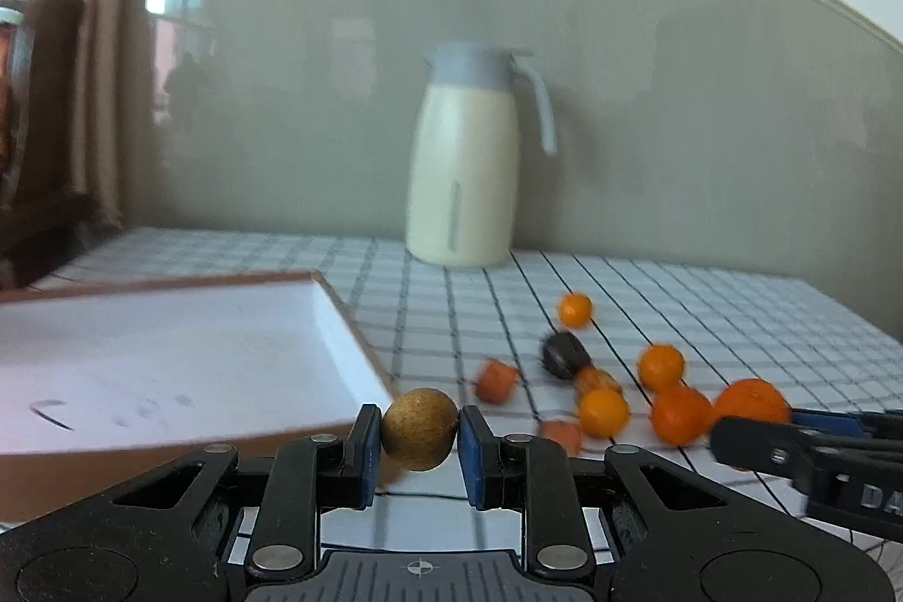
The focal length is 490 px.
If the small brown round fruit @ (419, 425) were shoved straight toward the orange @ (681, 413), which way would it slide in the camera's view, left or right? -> right
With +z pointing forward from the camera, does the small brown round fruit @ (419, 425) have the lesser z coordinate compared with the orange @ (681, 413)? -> yes
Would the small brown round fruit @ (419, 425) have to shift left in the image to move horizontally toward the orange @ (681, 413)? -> no
